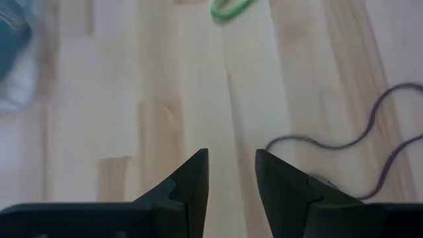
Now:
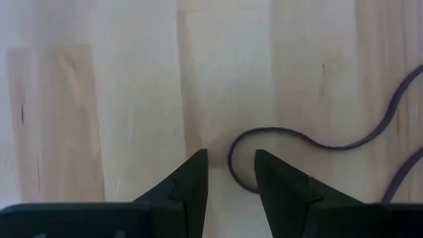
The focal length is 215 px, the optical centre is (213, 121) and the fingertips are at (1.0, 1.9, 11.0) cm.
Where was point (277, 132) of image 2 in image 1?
[295, 139]
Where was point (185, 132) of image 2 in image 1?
[235, 143]
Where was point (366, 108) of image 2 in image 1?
[353, 120]
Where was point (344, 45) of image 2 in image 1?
[331, 81]
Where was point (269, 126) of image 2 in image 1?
[289, 135]
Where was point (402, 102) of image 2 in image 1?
[379, 114]
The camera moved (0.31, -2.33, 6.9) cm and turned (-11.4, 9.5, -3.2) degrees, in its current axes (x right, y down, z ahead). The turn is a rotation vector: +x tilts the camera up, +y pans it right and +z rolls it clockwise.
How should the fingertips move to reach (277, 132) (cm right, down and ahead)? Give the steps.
Same point in image 1: (295, 139)
Lens distortion: small
With the camera's turn undone = (295, 139) rotated by (11.4, -9.5, 3.2) degrees = (256, 100)
Shift in y = 100 - 132 = -32 px
Pixels from centre = 100 - 121 = -21 px
Depth = (focal length * move down - pixels from centre * move ahead) / shift = (215 * (-2.33) - (-21) * 6.9) / (-32) = (-500.95 - (-144.9)) / (-32) = -356.05 / (-32) = 11.1 cm
Right of the camera = (x - centre x) * depth / focal length = (277 - 213) * 11.1 / 215 = 3.3 cm
Down from the camera = (y - centre y) * depth / focal length = (132 - 121) * 11.1 / 215 = 0.6 cm
From the fingertips = (right, down, depth) - fingertips = (3.3, 0.6, 11.1) - (1.0, 1.9, 11.0) = (2.3, -1.3, 0.1) cm
Between the fingers? maybe
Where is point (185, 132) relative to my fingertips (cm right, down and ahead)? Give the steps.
Same point in image 1: (235, 143)
Lens distortion: small
With the camera's turn undone = (235, 143) rotated by (11.4, -9.5, 3.2) degrees = (199, 100)
Shift in y = 100 - 132 = -32 px
Pixels from centre = 100 - 121 = -21 px
Depth = (focal length * move down - pixels from centre * move ahead) / shift = (215 * (-2.33) - (-21) * 6.9) / (-32) = (-500.95 - (-144.9)) / (-32) = -356.05 / (-32) = 11.1 cm
Right of the camera = (x - centre x) * depth / focal length = (185 - 213) * 11.1 / 215 = -1.4 cm
Down from the camera = (y - centre y) * depth / focal length = (132 - 121) * 11.1 / 215 = 0.6 cm
From the fingertips = (right, down, depth) - fingertips = (-1.4, 0.6, 11.1) - (1.0, 1.9, 11.0) = (-2.4, -1.3, 0.1) cm
Between the fingers? maybe
